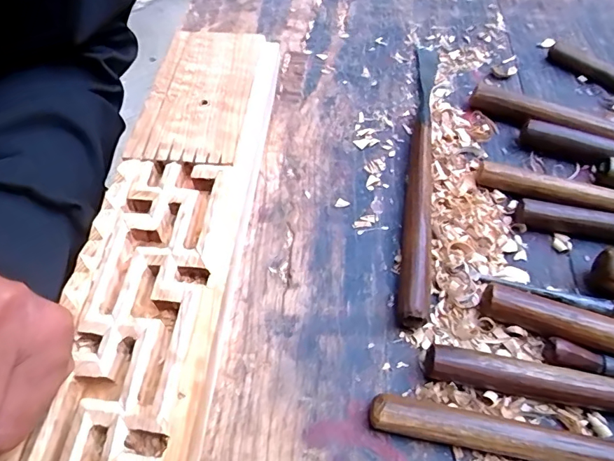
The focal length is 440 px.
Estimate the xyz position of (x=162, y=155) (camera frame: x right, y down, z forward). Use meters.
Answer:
(-0.092, -0.047, 0.278)

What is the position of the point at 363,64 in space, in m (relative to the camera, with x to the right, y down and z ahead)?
(0.049, -0.145, 0.381)

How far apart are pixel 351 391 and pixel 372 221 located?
0.11 m

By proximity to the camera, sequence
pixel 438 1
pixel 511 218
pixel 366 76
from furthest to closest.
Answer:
pixel 438 1
pixel 366 76
pixel 511 218

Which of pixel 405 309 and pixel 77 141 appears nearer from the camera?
pixel 405 309

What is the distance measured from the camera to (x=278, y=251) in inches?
10.68

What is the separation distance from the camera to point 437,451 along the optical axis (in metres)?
0.21

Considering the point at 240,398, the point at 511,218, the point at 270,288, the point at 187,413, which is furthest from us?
the point at 511,218

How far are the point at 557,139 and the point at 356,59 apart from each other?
178mm

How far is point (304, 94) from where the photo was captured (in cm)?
35.3

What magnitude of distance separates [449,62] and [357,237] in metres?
0.20

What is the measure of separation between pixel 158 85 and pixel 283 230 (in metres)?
0.14

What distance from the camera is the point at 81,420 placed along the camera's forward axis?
0.19 m

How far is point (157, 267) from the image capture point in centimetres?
23.6

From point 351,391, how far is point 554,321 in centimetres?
11.3

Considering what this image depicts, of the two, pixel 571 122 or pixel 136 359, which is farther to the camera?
pixel 571 122

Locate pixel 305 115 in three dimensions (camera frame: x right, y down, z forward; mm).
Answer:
(-1, -90, 340)

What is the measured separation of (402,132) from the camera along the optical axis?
331 millimetres

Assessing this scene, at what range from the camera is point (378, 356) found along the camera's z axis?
23.7cm

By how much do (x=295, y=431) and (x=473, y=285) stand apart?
0.13 meters

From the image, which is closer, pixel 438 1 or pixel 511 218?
pixel 511 218

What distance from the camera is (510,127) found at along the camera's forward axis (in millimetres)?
337

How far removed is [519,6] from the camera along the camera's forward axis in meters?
0.43
